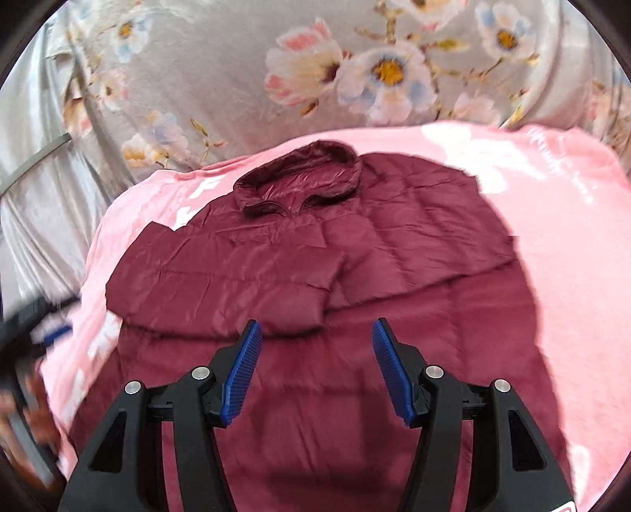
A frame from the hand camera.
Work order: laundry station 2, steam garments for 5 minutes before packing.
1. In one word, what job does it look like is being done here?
Folding
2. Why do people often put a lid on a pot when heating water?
To make it boil faster
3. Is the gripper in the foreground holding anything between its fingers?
No, its fingers are open and nothing is held between them.
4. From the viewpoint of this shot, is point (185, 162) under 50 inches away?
yep
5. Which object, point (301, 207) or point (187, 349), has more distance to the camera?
point (301, 207)
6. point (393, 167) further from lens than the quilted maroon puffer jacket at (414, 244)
yep
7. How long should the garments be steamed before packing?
5 minutes
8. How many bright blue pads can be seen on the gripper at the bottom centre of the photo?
Two
